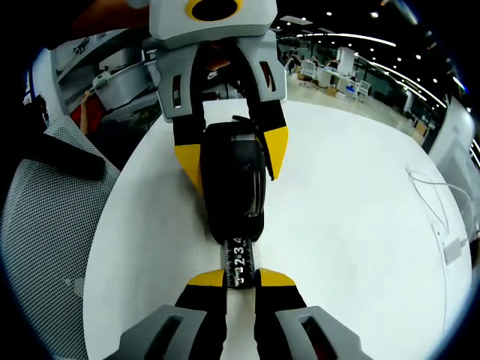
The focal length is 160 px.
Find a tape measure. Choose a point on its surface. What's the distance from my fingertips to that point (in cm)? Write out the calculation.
Where the fingertips would meet: pixel (245, 262), depth ≈ 12.5 cm
Tape measure: pixel (238, 262), depth ≈ 11.8 cm
Ahead = object depth - fingertip depth = 11.8 - 12.5 = -0.7 cm
Right of the fingertips ≈ -0.6 cm
Down from the fingertips ≈ -0.3 cm
Distance = √(ahead² + right² + down²) = √((-0.7)² + (-0.6)² + (-0.3)²) = 1.0 cm
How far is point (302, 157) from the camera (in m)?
0.209
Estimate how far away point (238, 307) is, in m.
0.105
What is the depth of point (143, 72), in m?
0.846
